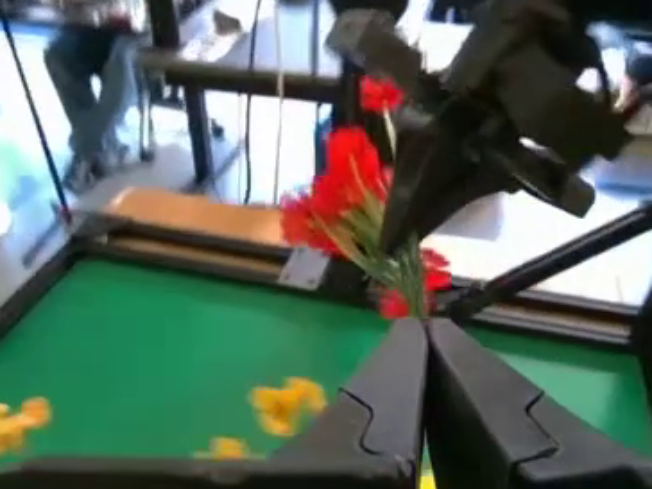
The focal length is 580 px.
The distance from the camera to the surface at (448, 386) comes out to 8.0 cm.
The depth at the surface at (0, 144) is 277.4 cm.
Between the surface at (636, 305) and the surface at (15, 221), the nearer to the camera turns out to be the surface at (636, 305).
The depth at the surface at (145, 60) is 100.7 cm.
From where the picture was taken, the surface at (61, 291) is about 74.4 cm away.
